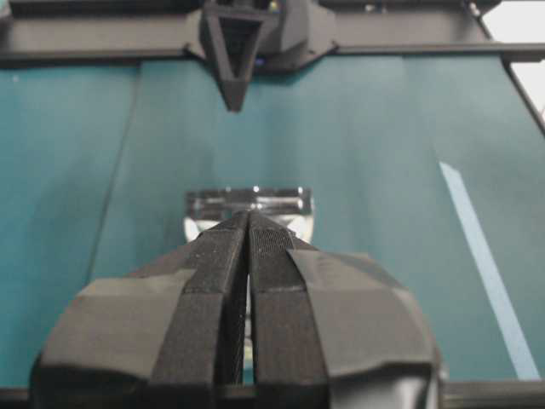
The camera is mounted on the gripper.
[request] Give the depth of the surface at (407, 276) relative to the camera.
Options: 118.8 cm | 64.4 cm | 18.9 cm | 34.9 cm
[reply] 34.9 cm
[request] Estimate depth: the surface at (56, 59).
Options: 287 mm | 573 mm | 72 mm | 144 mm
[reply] 573 mm
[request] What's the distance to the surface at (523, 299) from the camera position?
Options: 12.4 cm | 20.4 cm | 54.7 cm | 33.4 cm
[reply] 33.4 cm
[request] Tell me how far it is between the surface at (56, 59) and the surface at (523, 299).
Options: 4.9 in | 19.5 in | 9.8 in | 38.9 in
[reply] 19.5 in
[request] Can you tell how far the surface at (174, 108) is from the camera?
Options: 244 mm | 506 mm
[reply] 506 mm
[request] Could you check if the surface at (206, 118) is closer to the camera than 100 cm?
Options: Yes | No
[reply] Yes
